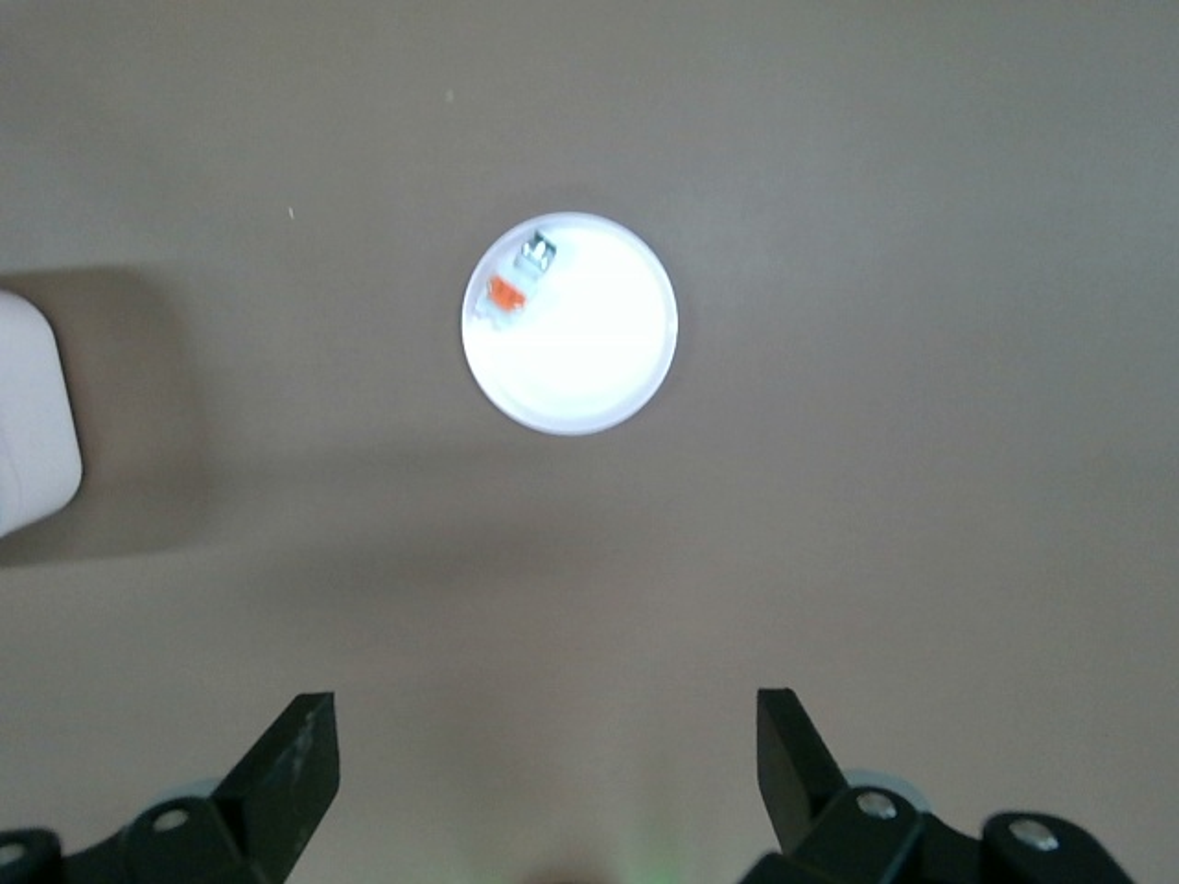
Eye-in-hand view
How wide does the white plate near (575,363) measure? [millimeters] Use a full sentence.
The real width of the white plate near (575,363) is roughly 183mm.
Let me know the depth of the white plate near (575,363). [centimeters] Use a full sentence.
The z-distance from the camera to the white plate near (575,363) is 62.4cm.
